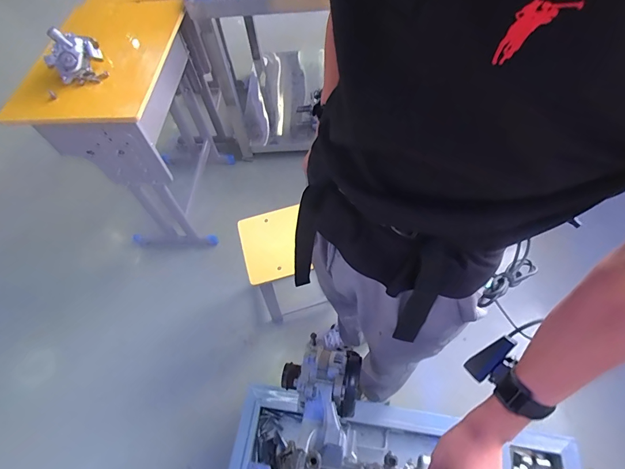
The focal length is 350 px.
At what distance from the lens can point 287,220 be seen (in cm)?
113.0

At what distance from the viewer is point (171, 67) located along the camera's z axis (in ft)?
3.782

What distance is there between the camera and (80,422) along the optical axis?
1452mm

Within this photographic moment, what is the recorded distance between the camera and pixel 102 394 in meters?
1.487

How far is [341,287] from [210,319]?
1082 millimetres

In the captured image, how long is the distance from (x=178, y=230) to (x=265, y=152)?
58.4 cm

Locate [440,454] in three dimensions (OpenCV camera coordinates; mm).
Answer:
(161, 276, 443)

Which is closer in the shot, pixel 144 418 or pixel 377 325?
pixel 377 325

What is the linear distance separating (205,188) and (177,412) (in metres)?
0.967

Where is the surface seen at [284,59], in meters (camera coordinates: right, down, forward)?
(-0.176, -1.083, 2.185)

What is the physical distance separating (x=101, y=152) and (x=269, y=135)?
107.0 cm

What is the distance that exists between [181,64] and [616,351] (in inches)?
54.37

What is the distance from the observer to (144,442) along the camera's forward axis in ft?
4.944

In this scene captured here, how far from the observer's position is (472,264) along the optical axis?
39.5cm

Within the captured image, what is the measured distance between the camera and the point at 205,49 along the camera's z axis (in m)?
1.452

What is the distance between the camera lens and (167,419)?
1513mm

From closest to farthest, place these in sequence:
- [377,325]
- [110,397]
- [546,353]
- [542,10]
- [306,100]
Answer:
[542,10] < [546,353] < [377,325] < [110,397] < [306,100]

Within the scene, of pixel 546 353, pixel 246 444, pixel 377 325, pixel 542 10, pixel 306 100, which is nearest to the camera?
pixel 542 10

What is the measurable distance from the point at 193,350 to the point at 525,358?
1.351 meters

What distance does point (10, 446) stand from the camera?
1.418 meters

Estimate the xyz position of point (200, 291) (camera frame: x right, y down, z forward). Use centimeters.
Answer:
(-48.0, 24.3, 151.9)

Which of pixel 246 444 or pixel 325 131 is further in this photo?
pixel 246 444

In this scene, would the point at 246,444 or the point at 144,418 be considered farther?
the point at 144,418
